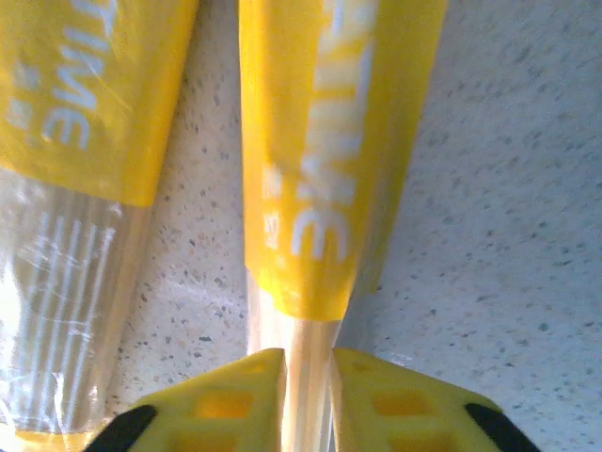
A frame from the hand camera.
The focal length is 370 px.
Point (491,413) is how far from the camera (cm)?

About 6.0 cm from the camera.

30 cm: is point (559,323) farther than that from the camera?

nope

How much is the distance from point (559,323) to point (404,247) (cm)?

That's roughly 7.3 cm.

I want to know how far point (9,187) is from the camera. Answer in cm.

13.5 cm.

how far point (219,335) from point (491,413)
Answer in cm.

That's roughly 13.0 cm.

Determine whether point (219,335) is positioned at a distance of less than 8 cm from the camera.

nope

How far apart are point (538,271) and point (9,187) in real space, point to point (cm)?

About 21.0 cm.

